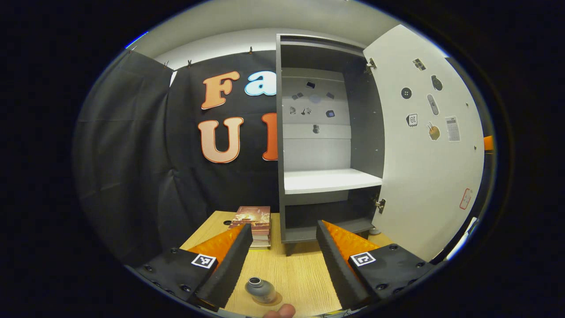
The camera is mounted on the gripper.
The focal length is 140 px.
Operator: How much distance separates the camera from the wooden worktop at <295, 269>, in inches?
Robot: 14.6 inches
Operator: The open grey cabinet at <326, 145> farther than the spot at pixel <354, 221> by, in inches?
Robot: 8.0 inches
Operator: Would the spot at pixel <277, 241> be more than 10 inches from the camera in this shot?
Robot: Yes
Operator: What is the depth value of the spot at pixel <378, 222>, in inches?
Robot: 15.0 inches
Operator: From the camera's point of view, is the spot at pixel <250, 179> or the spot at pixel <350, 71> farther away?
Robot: The spot at pixel <250, 179>
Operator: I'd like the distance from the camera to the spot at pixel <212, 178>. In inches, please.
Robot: 33.9 inches
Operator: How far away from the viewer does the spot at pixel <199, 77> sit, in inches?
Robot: 29.3 inches
